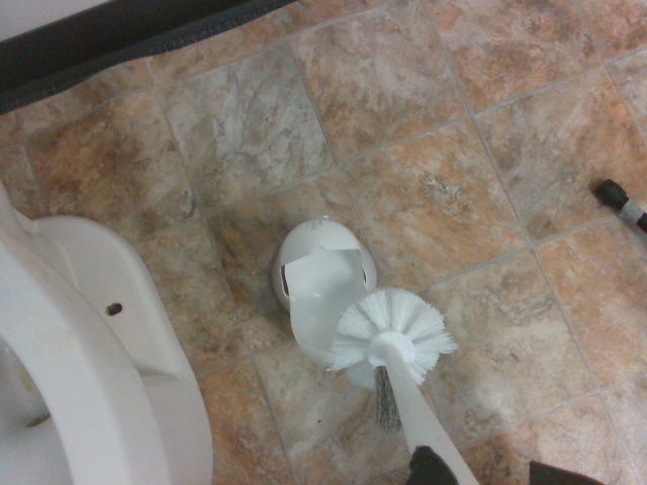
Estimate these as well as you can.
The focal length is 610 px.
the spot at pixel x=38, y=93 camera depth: 85 cm
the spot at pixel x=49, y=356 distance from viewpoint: 43 cm
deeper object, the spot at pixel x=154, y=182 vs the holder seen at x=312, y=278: the spot at pixel x=154, y=182
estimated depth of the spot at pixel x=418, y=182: 82 cm
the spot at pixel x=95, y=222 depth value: 82 cm
